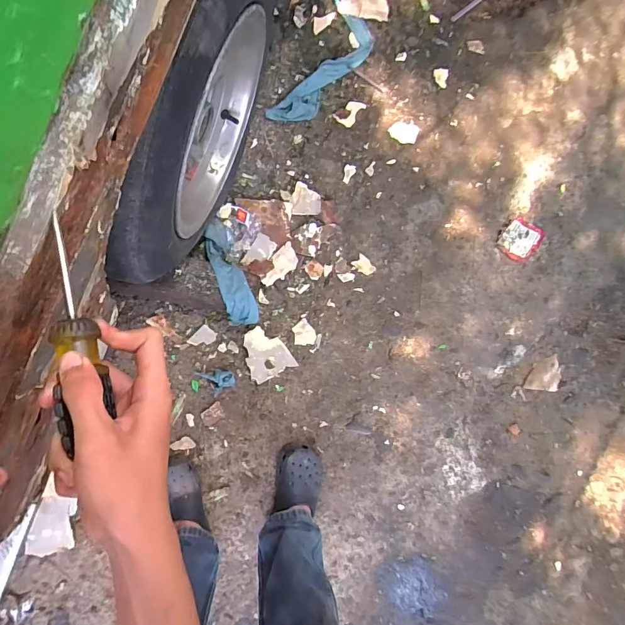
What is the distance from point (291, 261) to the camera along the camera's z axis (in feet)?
2.95

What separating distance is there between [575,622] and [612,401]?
59.0cm

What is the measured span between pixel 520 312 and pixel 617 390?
0.39 metres

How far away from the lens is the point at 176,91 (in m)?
0.42

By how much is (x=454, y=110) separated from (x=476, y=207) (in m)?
0.23

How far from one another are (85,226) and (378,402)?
77.2cm

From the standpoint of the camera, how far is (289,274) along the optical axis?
91.6cm

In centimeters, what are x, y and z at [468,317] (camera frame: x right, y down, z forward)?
(38.0, 1.3, 98.6)

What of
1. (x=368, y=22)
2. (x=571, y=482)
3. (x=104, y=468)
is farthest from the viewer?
(x=571, y=482)

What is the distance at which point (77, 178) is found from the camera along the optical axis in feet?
0.94

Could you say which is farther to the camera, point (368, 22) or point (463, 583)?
point (463, 583)

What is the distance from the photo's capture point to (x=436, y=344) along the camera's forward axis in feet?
3.20

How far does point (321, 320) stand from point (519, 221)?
1.731 ft

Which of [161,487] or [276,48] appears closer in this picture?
[161,487]

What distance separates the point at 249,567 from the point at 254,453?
10.32 inches

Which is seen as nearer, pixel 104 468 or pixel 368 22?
pixel 104 468

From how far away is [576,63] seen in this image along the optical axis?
941 mm

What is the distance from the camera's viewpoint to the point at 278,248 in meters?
0.89

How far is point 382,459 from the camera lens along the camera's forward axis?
3.198 feet

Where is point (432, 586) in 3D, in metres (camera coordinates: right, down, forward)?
(0.301, 0.685, 1.013)

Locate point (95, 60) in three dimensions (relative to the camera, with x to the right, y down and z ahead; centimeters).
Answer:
(-14.0, -16.3, 26.2)

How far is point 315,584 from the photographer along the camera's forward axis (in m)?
0.68

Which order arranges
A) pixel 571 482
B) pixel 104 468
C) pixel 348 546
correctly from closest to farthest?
1. pixel 104 468
2. pixel 348 546
3. pixel 571 482
